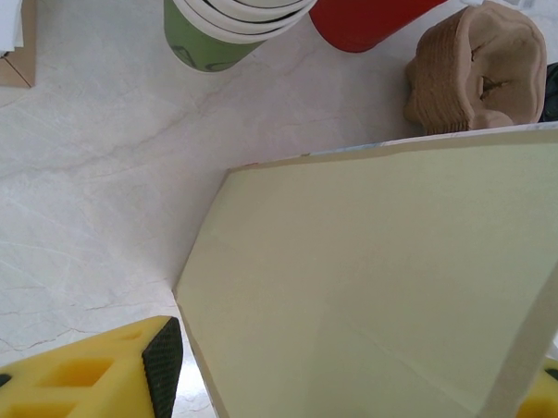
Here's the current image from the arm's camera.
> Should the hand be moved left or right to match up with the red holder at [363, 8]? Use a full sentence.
Relative to my fingers, the red holder is on my right.
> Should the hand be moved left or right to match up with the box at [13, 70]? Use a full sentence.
Relative to my fingers, the box at [13, 70] is on my left.
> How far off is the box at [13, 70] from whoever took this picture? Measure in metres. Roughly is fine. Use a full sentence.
The range from the camera to the box at [13, 70] is 0.22 m.
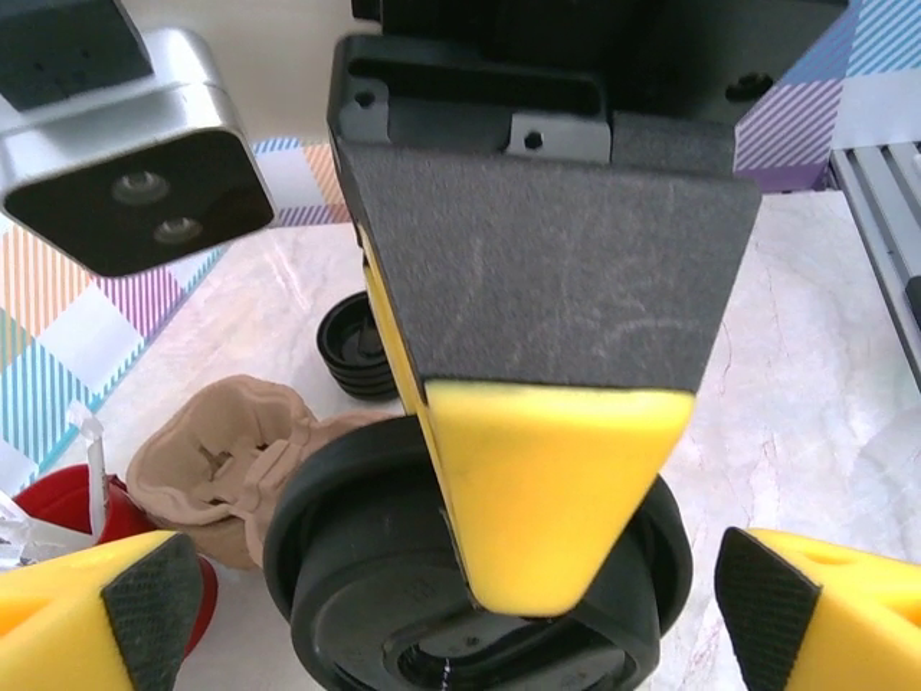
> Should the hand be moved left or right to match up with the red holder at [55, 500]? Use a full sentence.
Relative to my fingers, the red holder is on my left.
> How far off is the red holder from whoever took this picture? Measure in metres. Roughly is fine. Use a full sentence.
The range from the camera to the red holder is 0.36 m.
